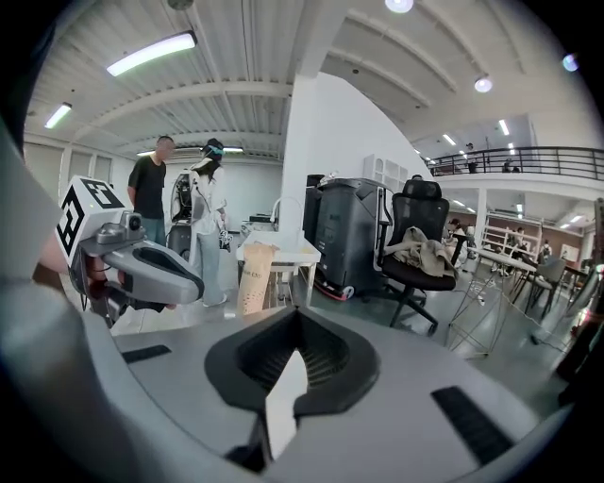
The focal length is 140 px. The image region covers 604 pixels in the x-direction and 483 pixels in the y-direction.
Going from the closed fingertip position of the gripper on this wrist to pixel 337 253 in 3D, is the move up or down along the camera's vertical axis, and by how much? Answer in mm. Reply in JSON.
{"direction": "down", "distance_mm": 71}

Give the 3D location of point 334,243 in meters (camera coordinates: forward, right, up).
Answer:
(1.194, 0.306, -0.045)

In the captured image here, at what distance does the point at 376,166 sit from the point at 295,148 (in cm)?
172.5

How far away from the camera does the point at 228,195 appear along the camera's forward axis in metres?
4.244

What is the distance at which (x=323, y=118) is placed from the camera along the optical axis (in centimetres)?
201.3

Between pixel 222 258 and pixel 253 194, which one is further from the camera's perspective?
pixel 253 194

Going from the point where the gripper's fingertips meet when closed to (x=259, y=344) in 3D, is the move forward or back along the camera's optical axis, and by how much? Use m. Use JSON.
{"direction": "back", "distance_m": 0.041}

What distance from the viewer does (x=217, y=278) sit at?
1293 mm

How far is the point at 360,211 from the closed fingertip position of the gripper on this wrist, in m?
1.121

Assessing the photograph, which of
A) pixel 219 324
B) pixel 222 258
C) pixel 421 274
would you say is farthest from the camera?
pixel 222 258

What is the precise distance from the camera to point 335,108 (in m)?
2.013

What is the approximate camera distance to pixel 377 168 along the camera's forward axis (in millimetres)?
2233

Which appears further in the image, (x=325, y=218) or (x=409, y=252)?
(x=325, y=218)

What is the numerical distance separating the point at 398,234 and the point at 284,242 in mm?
990

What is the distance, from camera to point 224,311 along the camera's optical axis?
126.0 cm

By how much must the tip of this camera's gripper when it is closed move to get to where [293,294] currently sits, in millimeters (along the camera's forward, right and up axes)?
(1231, -39, -496)

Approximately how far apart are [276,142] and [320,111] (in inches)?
61.00

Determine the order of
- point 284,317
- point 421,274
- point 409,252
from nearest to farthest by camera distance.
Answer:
point 284,317 → point 421,274 → point 409,252

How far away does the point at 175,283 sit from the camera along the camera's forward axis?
0.377ft

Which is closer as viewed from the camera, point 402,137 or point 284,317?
point 284,317

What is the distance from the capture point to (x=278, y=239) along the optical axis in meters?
1.220

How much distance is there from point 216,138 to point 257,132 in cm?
102.4

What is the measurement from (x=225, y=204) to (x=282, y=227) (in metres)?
0.594

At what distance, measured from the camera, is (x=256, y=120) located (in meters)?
2.439

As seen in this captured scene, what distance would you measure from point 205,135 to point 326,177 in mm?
3580

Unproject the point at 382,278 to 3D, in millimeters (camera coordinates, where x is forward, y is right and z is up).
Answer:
(1277, 837, -401)

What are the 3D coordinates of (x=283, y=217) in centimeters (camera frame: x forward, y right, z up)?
(142.8, -15.3, 21.5)
